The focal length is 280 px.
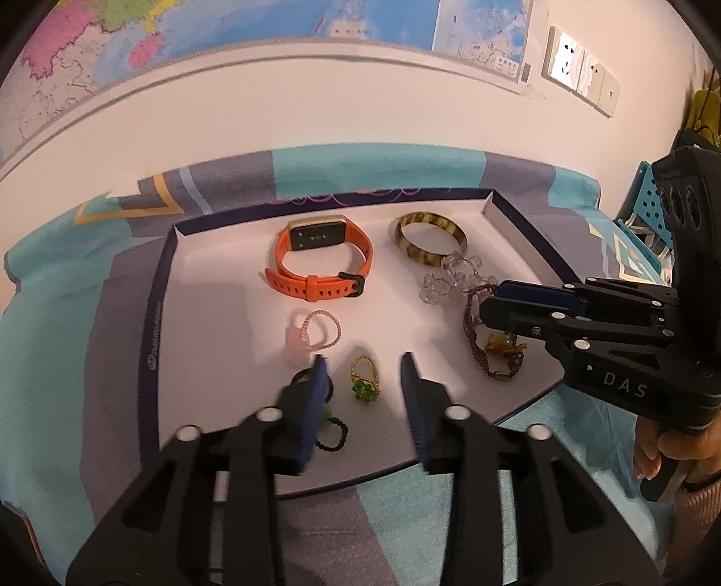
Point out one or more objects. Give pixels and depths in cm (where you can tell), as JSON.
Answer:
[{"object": "black beaded band", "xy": [333, 435]}, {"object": "orange watch", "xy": [320, 262], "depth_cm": 19.6}, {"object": "clear bead strand", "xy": [450, 280]}, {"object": "brown bangle", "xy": [430, 237]}, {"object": "tray", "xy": [180, 289], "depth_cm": 16.5}, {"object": "green stone", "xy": [363, 383], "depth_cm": 13.0}]

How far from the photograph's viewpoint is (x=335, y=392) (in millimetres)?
137

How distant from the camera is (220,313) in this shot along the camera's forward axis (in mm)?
159

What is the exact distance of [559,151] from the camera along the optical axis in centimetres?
33.4

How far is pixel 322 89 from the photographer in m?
0.21

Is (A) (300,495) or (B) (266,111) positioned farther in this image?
(B) (266,111)

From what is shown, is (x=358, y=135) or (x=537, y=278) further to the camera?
(x=358, y=135)

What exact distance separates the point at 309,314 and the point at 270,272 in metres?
0.04

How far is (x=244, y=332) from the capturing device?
15.3 cm

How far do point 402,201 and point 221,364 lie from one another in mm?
188

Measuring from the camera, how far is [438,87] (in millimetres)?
232

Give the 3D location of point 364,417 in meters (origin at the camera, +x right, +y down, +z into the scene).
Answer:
(0.001, 0.064, 0.130)

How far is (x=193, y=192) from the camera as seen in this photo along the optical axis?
0.22m

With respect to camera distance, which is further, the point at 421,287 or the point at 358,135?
the point at 358,135

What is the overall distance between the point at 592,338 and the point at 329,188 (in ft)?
0.83

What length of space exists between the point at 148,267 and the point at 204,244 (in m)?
0.06

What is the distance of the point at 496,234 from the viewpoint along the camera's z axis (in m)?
0.25

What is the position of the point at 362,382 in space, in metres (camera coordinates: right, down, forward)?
(0.000, 0.045, 0.132)
